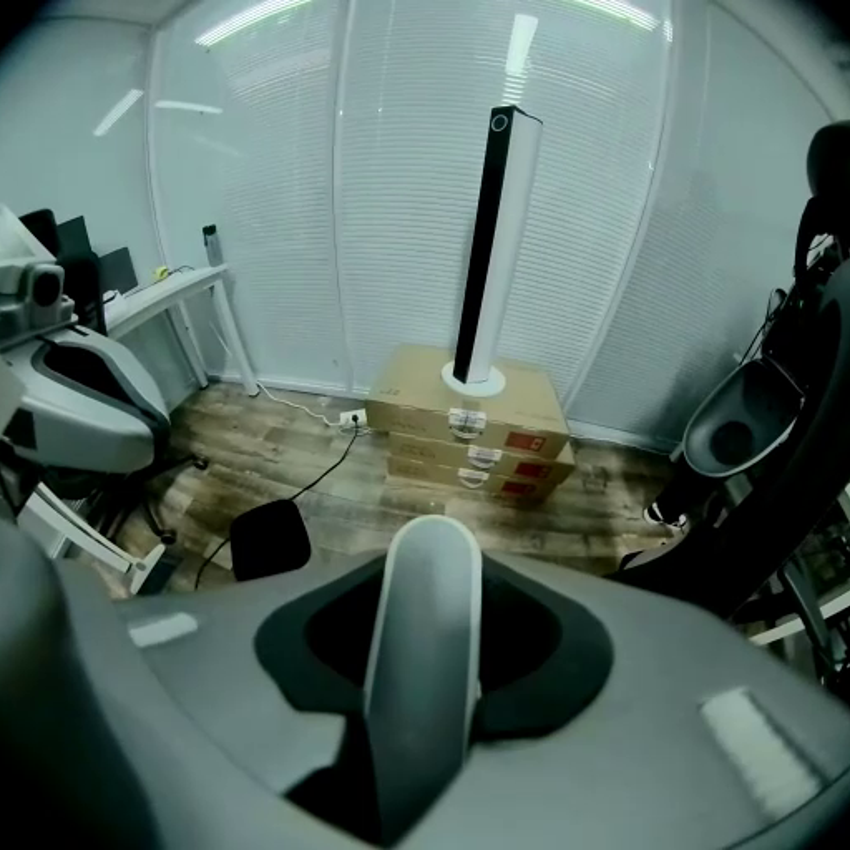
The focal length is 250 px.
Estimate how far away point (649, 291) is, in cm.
80.7
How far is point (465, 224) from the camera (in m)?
0.781
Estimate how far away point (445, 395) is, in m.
0.861
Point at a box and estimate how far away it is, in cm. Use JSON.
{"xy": [523, 420], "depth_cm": 81.1}
